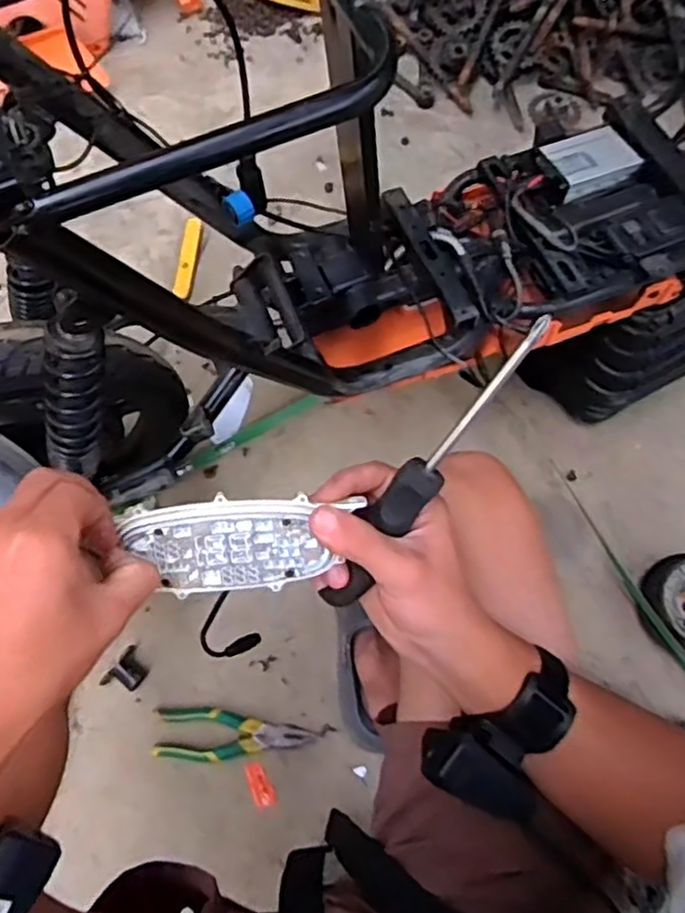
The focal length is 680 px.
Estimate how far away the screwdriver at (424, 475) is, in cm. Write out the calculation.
Edges: (540, 317), (335, 607)
Real size across the line of sight ≈ 19.3 cm
Size in the image = sqrt((540 - 335)^2 + (607 - 317)^2) = 355 px
Distance = focal length * real size / size in the image = 680 * 19.3 / 355 = 37.0 cm
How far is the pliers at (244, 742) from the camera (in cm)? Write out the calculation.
Edges: (157, 712), (324, 733)
Real size across the line of sight ≈ 21.0 cm
Size in the image = sqrt((324 - 157)^2 + (733 - 712)^2) = 168 px
Distance = focal length * real size / size in the image = 680 * 21.0 / 168 = 85.0 cm
